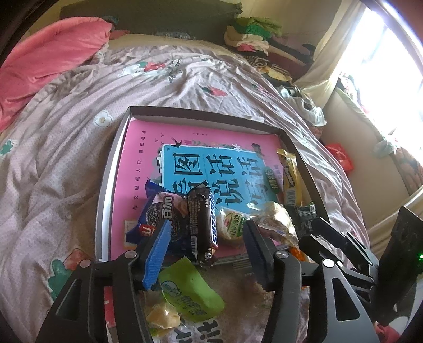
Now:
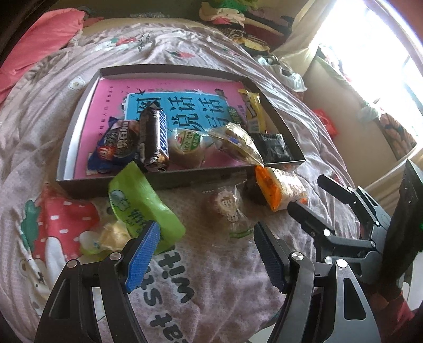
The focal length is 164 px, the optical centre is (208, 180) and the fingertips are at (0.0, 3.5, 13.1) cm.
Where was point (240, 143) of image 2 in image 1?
[285, 233]
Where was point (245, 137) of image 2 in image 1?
[288, 225]
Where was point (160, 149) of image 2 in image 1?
[212, 243]
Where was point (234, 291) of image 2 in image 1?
out of view
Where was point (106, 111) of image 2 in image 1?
[140, 166]
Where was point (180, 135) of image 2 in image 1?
[227, 217]
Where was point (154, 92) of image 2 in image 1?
[191, 146]
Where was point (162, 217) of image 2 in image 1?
[208, 300]
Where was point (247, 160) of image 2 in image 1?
[285, 242]
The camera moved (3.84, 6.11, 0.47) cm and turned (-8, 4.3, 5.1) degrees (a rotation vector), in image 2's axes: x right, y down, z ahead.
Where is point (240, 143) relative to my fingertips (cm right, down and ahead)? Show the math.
Match in image 1: (285, 233)
Lens distortion: too large to triangulate
Depth by eye ≈ 15.5 cm
Right of the camera ≈ 3.2 cm
Down from the camera ≈ -3.7 cm
From the fingertips = (right, down, depth) − fingertips = (3.2, -3.7, 15.5) − (0.0, 3.5, 13.1) = (3.2, -7.2, 2.4) cm
Between the fingers? no
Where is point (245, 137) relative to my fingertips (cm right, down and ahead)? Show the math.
Match in image 1: (288, 225)
Lens distortion: too large to triangulate
Depth by eye ≈ 15.9 cm
Right of the camera ≈ 3.7 cm
Down from the camera ≈ -4.4 cm
From the fingertips = (right, down, depth) − fingertips = (3.7, -4.4, 15.9) − (0.0, 3.5, 13.1) = (3.7, -7.9, 2.8) cm
Between the fingers? no
